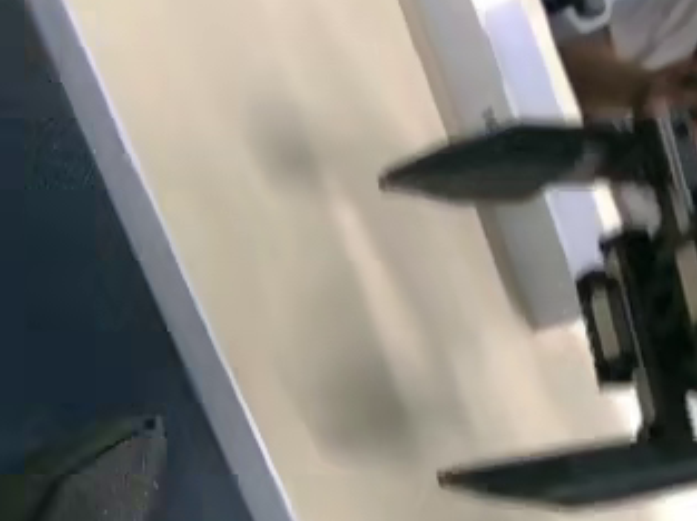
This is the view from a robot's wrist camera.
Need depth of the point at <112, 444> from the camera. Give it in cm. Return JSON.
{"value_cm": 9.0}
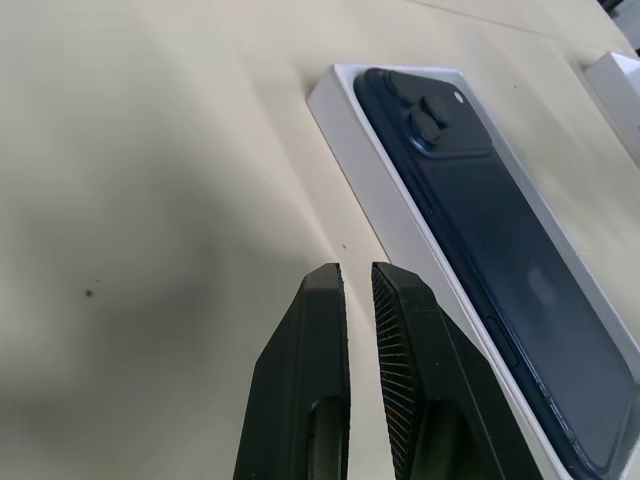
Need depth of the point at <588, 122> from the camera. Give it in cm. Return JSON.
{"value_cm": 35.8}
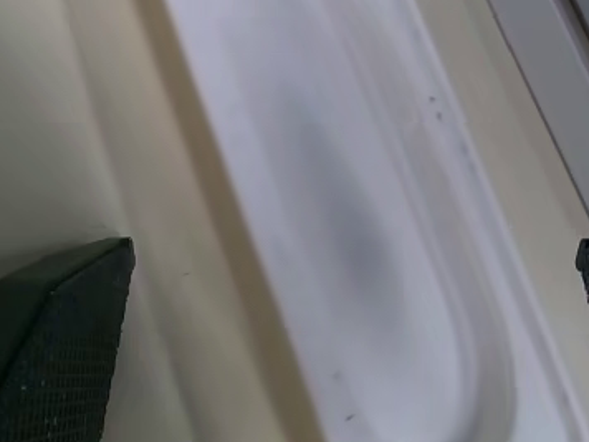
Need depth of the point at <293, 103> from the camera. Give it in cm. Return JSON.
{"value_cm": 15.7}
